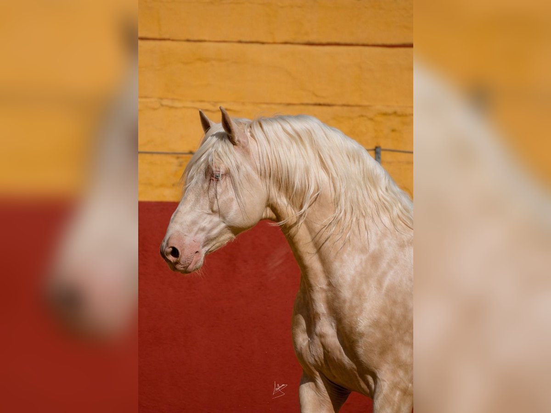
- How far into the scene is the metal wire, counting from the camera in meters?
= 4.46
